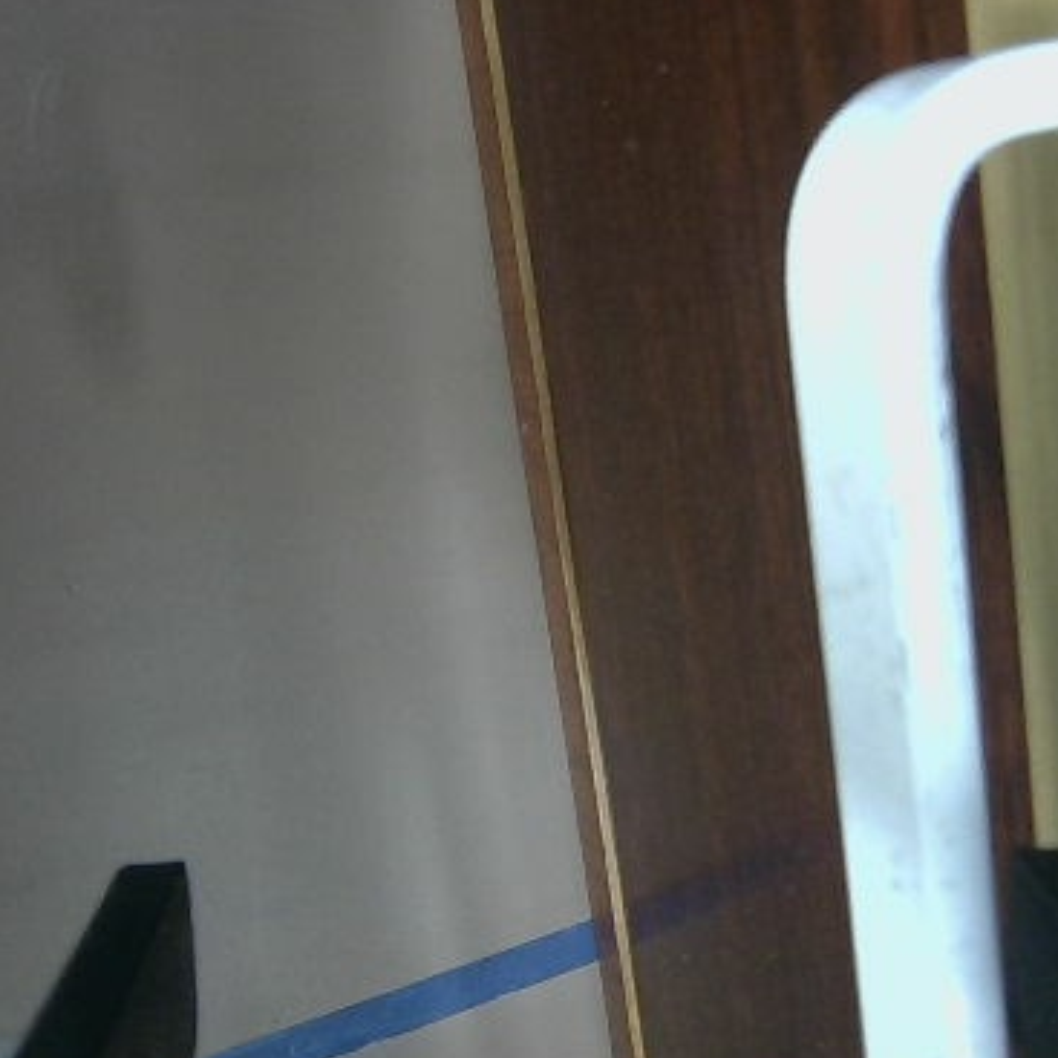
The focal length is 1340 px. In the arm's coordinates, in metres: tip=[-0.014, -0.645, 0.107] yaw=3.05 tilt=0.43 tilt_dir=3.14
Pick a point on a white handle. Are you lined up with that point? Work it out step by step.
White handle: at (892, 162)
Where the gripper would land: (324, 667)
Offset right in the picture: about 0.003 m
Offset up in the picture: about 0.081 m
Picture right, in the arm's axes = (cos(yaw), sin(yaw)) = (cos(3.05), sin(3.05)) = (-0.996, 0.091)
Picture up, in the arm's axes = (-sin(yaw), cos(yaw)) = (-0.091, -0.996)
Move = offset right * picture right + offset up * picture up = 0.003 * (-0.996, 0.091) + 0.081 * (-0.091, -0.996) = (-0.010, -0.080) m
New position = tip + move = (-0.014, -0.645) + (-0.010, -0.080) = (-0.024, -0.725) m
Length of the move = sqrt((-0.010)^2 + (-0.080)^2) = 0.081 m
Lined up (within 0.02 m)? 0.081 >= 0.02, so no
